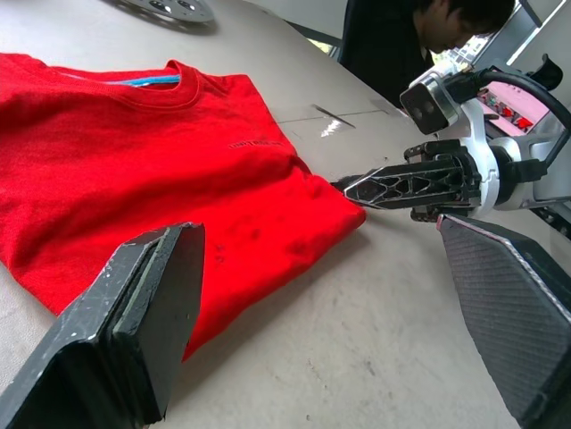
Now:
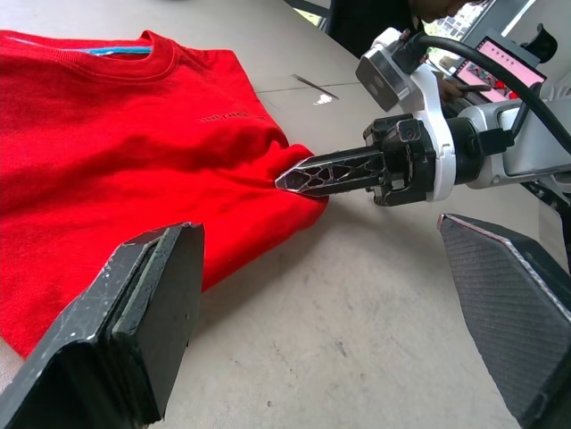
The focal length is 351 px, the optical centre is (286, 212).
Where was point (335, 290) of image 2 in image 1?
[361, 311]
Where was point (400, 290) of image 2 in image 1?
[421, 313]
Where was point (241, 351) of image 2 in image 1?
[280, 367]
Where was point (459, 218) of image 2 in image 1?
on the gripper
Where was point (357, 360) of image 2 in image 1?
[385, 379]
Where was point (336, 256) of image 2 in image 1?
[361, 279]
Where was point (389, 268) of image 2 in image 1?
[410, 292]
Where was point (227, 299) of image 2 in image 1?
[266, 319]
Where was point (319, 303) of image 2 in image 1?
[348, 324]
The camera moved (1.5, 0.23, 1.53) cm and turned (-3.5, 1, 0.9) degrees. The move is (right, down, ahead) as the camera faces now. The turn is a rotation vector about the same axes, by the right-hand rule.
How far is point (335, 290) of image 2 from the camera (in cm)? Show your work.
In image 1: (361, 311)
Lens distortion: small
With the camera's turn undone = (361, 311) rotated by (3.5, -1, -0.9) degrees = (355, 287)
Disparity in x = 355 - 335 = 20 px
Pixels from centre = 355 - 286 = 69 px
Depth = (focal length · move right - pixels from centre · move ahead) / disparity = (351 · 1.5 - 69 · 1.53) / 20 = (526.5 - 105.57) / 20 = 420.93 / 20 = 21.0 cm
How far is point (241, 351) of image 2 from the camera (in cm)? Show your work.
In image 1: (280, 367)
Lens distortion: small
With the camera's turn undone = (280, 367) rotated by (3.5, -1, -0.9) degrees = (276, 342)
Disparity in x = 276 - 241 = 35 px
Pixels from centre = 276 - 286 = -10 px
Depth = (focal length · move right - pixels from centre · move ahead) / disparity = (351 · 1.5 - (-10) · 1.53) / 35 = (526.5 - (-15.3)) / 35 = 541.8 / 35 = 15.5 cm
